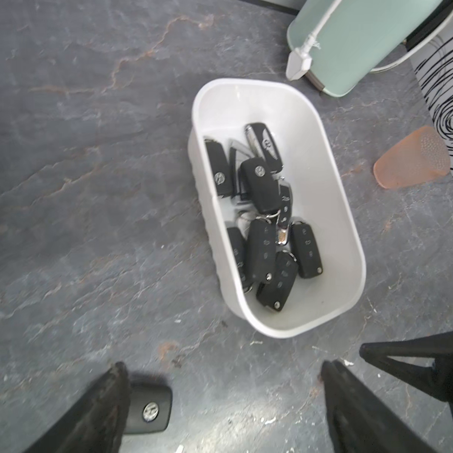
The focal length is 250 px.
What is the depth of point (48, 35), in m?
0.266
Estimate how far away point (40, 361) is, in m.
0.203
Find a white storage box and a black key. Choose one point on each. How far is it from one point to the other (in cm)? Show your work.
White storage box: pixel (231, 102), depth ~ 29.7 cm
Black key: pixel (262, 142), depth ~ 32.3 cm
Offset in the image plane ~ 5.2 cm
Depth offset = 32.3 - 29.7 = 2.6 cm
Distance = sqrt(offset in the image plane**2 + depth offset**2) = sqrt(5.2**2 + 2.6**2) = 5.8 cm
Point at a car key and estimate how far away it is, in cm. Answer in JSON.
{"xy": [304, 247], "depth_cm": 31.4}
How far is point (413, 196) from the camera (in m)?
0.460
